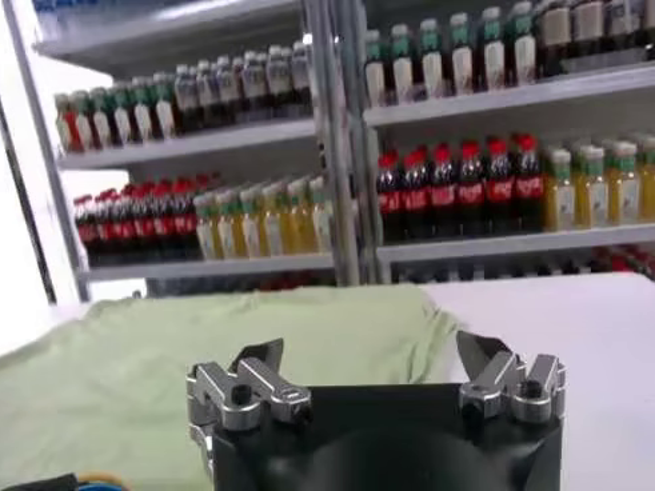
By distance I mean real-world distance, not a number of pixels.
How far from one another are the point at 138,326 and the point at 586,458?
394 mm

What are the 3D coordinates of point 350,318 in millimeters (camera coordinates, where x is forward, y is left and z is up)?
(419, -22, -69)

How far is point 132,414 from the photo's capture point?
1.064 ft

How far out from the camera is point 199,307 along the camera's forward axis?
1.549 feet

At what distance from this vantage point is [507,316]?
1.295ft

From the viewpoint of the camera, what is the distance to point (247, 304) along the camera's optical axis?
469mm

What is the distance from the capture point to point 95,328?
0.45m

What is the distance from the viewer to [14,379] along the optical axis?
385 mm

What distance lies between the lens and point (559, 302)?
0.41 meters

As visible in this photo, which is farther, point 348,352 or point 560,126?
point 560,126

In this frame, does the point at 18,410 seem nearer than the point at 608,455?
No

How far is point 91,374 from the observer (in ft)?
1.24

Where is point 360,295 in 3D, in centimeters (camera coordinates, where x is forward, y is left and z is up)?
(46.1, -3.6, -5.2)

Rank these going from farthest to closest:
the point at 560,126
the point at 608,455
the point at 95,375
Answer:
1. the point at 560,126
2. the point at 95,375
3. the point at 608,455

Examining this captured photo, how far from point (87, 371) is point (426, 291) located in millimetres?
317

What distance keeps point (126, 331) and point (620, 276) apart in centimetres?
50.8

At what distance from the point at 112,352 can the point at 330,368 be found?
19.9 centimetres

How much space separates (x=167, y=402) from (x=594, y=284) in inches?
16.19

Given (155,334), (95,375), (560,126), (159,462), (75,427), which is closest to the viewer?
(159,462)

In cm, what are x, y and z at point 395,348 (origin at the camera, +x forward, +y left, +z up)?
(36.5, -5.7, -8.6)

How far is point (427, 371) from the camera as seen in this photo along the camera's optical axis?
1.103ft

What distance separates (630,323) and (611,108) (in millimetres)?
728

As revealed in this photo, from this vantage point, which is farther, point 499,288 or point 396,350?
point 499,288
